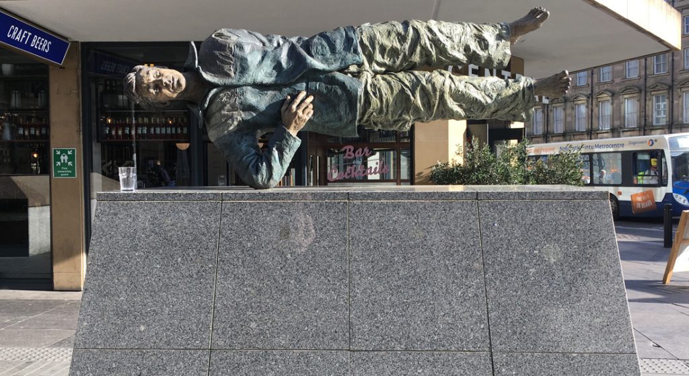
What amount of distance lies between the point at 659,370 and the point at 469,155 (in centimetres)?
537

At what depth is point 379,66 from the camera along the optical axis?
151 inches

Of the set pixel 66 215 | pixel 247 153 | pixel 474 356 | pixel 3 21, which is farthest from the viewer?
pixel 66 215

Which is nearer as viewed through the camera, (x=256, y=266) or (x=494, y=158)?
(x=256, y=266)

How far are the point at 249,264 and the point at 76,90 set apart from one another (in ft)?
21.8

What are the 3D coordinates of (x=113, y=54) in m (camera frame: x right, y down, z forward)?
(-3.71, -2.15, 8.74)

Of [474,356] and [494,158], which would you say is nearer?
[474,356]

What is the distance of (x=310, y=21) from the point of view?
25.6 ft

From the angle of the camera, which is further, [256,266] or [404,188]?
[404,188]

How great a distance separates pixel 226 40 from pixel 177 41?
5560 mm

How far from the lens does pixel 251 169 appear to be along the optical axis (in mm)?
3631

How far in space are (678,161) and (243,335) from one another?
18503mm

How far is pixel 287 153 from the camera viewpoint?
364 centimetres

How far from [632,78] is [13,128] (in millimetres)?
47517

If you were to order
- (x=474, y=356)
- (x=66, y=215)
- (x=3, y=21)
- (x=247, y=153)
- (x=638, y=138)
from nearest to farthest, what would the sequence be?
(x=474, y=356)
(x=247, y=153)
(x=3, y=21)
(x=66, y=215)
(x=638, y=138)

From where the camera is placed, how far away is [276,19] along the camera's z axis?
767cm

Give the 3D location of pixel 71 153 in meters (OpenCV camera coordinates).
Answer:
(-4.28, -0.54, 8.55)

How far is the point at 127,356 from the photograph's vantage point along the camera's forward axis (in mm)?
3219

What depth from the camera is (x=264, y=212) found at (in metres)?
3.34

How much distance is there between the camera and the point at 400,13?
757 centimetres

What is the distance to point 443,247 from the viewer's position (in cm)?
325

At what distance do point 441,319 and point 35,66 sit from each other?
330 inches

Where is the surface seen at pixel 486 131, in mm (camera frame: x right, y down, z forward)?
(3027, -1202, 11578)
